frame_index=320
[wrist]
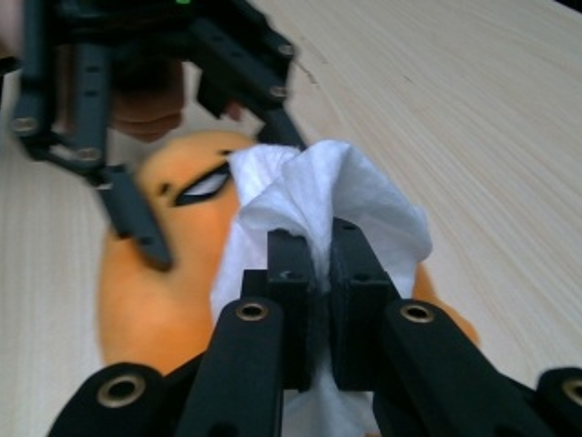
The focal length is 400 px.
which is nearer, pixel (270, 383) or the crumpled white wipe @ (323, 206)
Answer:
That's pixel (270, 383).
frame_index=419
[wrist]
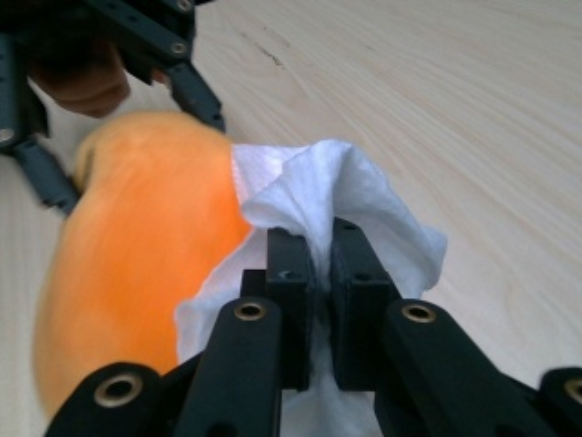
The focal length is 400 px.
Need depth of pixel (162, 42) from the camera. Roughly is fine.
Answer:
Its depth is about 17 cm.
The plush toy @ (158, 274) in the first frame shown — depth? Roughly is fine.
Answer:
Maybe 11 cm.
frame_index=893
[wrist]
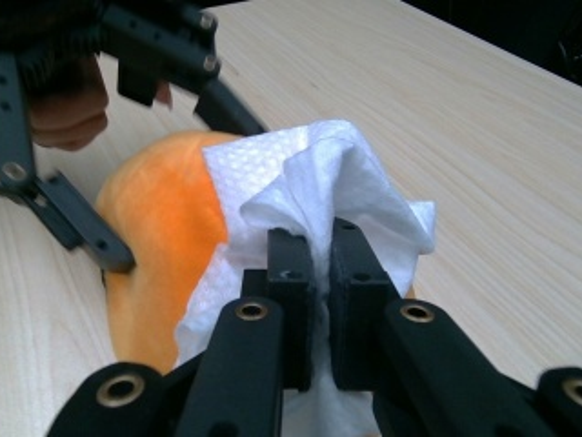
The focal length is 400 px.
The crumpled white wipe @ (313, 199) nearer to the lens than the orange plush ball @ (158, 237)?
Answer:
yes
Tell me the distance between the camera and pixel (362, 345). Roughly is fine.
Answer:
Around 8 cm.
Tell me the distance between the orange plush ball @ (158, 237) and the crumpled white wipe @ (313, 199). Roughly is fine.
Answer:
That's roughly 5 cm.
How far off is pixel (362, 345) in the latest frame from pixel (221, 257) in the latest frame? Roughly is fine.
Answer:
Looks like 5 cm.
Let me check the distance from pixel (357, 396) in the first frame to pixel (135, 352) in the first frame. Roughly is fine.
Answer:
Estimated: 5 cm.
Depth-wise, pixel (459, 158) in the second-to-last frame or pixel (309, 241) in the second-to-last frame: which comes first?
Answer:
Pixel (309, 241) in the second-to-last frame.
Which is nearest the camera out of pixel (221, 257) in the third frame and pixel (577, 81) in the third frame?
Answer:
It looks like pixel (221, 257) in the third frame is nearer.
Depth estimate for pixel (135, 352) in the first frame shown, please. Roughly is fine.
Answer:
10 cm.
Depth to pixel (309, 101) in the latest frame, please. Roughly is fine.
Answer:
Approximately 38 cm.
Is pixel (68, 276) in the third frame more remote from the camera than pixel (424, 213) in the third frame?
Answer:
yes
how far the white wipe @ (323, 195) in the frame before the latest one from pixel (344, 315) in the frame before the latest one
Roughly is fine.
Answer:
They're about 3 cm apart.
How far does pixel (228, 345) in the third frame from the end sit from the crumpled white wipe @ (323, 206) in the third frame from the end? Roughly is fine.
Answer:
The distance is about 4 cm.
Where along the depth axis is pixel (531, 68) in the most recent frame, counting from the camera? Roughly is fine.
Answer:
Around 46 cm.
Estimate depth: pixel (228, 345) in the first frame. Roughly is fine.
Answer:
Looks like 6 cm.
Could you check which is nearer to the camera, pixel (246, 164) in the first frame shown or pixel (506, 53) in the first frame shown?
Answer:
Closer: pixel (246, 164) in the first frame shown
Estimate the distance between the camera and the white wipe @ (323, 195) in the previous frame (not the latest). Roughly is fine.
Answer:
10 cm from the camera.
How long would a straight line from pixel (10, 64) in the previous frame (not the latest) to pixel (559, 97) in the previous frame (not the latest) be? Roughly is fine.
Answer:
The distance is about 34 cm.
